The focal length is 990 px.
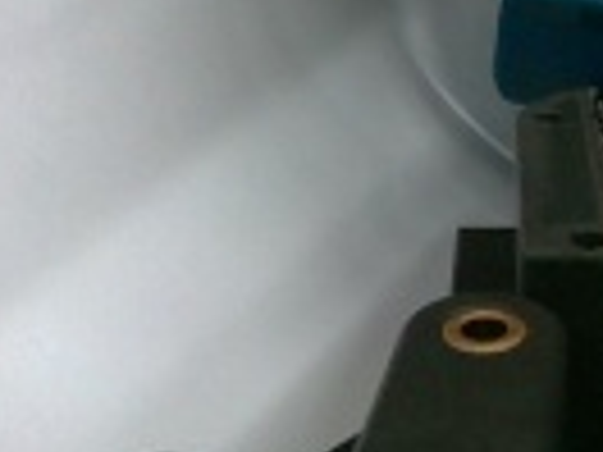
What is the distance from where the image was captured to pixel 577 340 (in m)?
0.07

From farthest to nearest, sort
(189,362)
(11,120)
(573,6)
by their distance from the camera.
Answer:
1. (11,120)
2. (189,362)
3. (573,6)

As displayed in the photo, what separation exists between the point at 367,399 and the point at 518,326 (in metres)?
0.08

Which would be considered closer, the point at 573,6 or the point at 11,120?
the point at 573,6

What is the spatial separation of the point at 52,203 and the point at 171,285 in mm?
24

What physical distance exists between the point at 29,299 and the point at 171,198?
0.082 feet

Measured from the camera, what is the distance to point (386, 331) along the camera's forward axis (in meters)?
0.15

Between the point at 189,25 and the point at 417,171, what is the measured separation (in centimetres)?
5.2

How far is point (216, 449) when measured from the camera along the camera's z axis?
140mm

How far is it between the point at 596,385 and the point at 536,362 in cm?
1.2

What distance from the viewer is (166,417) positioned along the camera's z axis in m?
0.14

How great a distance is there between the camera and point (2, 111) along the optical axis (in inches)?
6.87

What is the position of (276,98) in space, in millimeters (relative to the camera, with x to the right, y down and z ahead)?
(-4, -22, 173)

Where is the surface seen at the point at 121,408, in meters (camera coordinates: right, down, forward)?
(-0.023, 0.025, 0.145)

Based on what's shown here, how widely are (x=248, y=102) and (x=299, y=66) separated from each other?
0.039 feet

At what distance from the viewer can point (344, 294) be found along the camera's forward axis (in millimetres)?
152

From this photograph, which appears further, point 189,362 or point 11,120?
point 11,120

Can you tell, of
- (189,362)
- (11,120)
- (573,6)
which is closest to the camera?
(573,6)

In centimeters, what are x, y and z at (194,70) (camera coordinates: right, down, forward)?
(-1.8, -2.7, 17.7)

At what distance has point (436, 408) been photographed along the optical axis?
63mm

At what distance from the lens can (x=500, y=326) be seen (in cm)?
7.0

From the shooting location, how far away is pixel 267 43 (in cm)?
18.0
